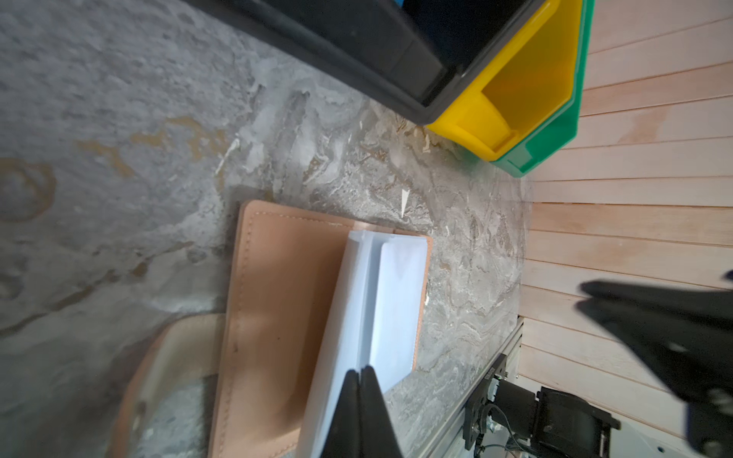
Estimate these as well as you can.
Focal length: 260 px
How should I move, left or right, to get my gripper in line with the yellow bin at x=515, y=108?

The yellow bin? right.

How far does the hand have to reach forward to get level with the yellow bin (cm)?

16.5 centimeters ahead.

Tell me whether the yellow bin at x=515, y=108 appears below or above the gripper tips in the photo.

The yellow bin at x=515, y=108 appears above the gripper tips in the photo.

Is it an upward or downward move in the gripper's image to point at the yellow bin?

Up in the wrist-cam view.

